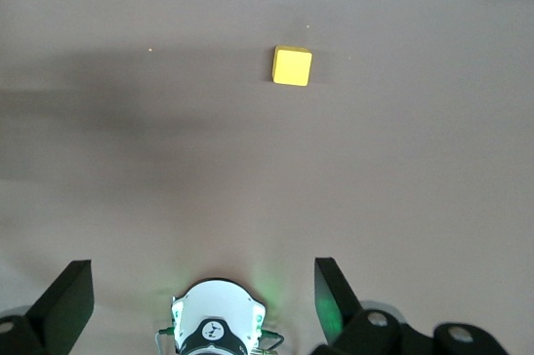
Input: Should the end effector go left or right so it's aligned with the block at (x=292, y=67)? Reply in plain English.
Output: Aligning the TCP with the block at (x=292, y=67) requires a shift to the right.
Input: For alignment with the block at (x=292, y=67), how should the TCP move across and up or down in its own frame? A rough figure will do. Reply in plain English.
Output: To center the block at (x=292, y=67) on the tool axis, the gripper moves 11 cm right and 10 cm up.
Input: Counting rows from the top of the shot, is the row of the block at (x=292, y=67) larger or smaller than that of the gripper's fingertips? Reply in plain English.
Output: The row number is smaller for the block at (x=292, y=67).
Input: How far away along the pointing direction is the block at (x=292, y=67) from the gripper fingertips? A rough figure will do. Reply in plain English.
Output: The fingertips would come level with the block at (x=292, y=67) after a forward move of 40 cm.
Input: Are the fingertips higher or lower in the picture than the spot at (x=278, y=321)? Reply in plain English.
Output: In the picture, the fingertips appear higher than the spot at (x=278, y=321).
